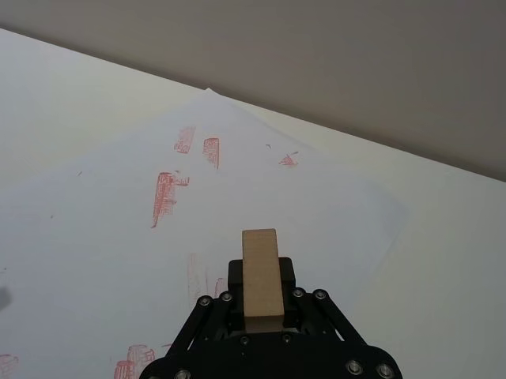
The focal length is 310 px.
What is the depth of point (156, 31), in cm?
28.6
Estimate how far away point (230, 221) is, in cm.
21.2
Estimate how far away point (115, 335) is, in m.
0.160
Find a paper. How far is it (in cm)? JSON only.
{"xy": [116, 238], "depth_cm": 19.5}
